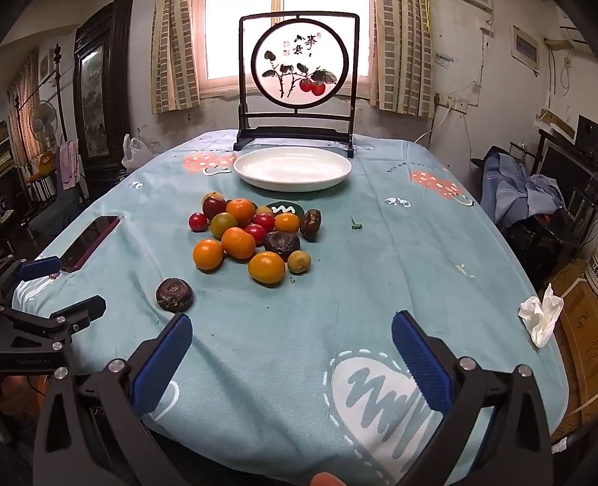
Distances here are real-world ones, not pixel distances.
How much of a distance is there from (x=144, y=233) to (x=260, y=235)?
211 millimetres

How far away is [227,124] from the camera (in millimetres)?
1290

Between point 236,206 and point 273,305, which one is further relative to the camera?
point 236,206

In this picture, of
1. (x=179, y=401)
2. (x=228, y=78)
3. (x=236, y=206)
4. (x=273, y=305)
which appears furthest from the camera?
(x=228, y=78)

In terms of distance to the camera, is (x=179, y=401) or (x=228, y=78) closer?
(x=179, y=401)

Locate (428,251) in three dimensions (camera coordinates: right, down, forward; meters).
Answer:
(0.190, 0.012, 0.315)

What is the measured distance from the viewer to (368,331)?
21.7 centimetres

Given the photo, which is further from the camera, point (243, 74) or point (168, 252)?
point (243, 74)

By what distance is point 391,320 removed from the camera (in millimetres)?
226

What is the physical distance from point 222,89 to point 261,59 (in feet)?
2.529

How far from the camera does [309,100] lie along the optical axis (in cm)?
62.0

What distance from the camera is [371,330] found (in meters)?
0.218

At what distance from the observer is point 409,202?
41.8 centimetres

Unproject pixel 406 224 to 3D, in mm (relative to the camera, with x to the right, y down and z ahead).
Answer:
(177, -30, 365)

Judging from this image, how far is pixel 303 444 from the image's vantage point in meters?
0.124

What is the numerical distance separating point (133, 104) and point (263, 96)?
1.023 meters

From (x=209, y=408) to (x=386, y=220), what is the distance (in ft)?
1.173

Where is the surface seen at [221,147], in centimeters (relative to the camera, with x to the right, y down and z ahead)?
(-24.6, -30.6, 69.8)

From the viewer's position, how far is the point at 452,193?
0.470 m

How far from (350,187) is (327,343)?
0.355m

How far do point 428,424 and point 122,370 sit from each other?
0.204m

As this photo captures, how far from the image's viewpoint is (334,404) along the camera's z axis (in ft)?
0.496

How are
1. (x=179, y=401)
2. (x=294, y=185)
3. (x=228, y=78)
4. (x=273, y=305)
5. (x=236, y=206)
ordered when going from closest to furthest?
(x=179, y=401) → (x=273, y=305) → (x=236, y=206) → (x=294, y=185) → (x=228, y=78)
